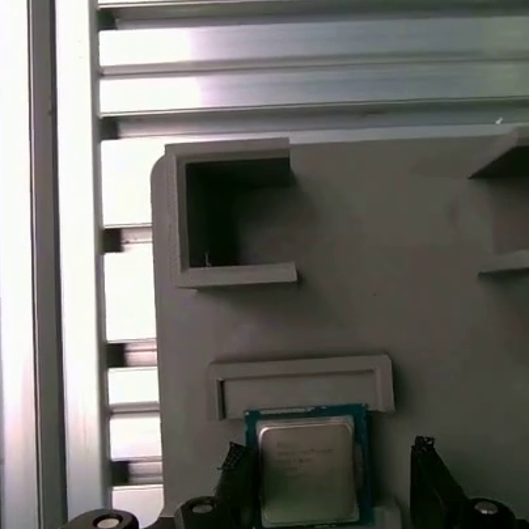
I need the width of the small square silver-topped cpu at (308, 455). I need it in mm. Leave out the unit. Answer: 28
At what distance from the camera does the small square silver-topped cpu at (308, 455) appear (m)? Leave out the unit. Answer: 0.157
